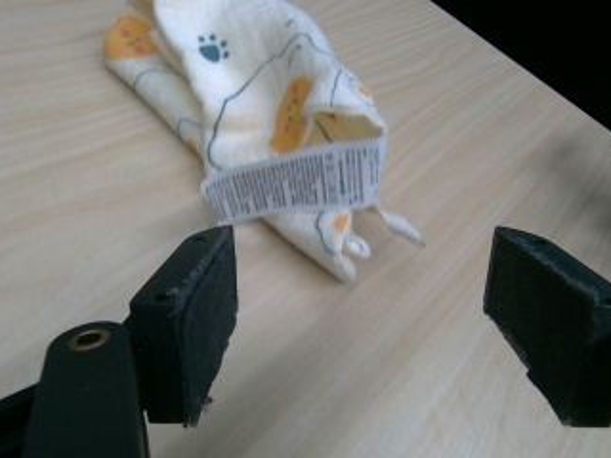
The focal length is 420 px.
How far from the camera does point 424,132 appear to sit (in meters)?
0.28

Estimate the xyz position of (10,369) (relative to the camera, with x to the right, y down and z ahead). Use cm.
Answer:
(-9.3, 4.5, 13.5)

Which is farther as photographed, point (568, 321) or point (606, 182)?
point (606, 182)

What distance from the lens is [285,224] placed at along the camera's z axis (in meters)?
0.18

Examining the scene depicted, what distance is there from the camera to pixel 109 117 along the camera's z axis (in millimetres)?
209

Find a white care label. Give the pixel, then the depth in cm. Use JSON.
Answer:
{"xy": [296, 180], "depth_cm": 17.1}

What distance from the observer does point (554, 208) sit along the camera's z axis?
0.27 metres

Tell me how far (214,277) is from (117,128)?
15.4 centimetres

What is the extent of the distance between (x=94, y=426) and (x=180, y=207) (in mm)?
146

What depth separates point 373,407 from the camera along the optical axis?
158mm

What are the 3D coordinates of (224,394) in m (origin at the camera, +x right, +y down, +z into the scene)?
(-0.028, 0.058, 0.148)

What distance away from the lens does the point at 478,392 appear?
17.4cm

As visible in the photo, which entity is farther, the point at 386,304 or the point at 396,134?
the point at 396,134

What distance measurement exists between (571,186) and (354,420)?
0.25 meters

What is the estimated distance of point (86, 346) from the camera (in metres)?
0.07

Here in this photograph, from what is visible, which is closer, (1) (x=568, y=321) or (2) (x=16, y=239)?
(1) (x=568, y=321)

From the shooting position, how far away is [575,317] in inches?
2.69

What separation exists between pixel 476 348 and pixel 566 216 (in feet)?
0.46
